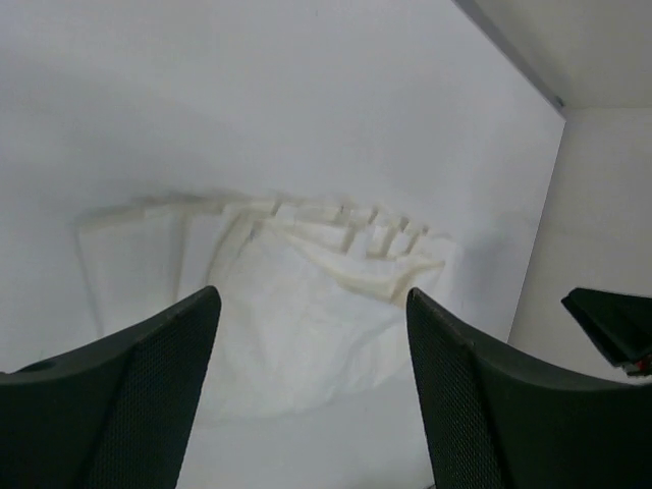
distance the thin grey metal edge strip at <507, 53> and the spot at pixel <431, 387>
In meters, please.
0.569 meters
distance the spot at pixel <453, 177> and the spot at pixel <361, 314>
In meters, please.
0.220 meters
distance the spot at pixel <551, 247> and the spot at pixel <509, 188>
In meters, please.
0.215 meters
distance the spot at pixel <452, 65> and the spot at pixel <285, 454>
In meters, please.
0.475 meters
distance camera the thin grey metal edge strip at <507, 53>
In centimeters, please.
54.0 centimeters
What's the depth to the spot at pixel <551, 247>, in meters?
0.768 meters
